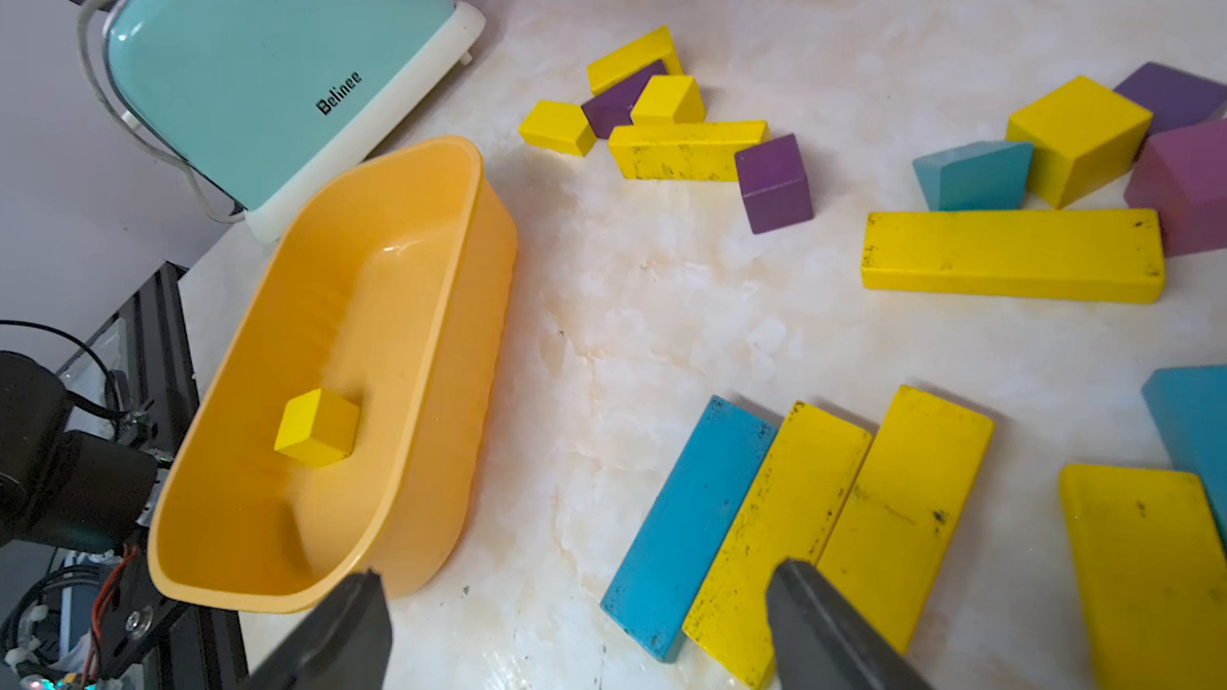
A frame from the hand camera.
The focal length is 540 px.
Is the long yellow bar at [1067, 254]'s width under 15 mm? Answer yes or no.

No.

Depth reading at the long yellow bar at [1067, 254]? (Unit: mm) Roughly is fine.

195

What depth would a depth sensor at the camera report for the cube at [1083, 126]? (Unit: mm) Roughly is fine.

201

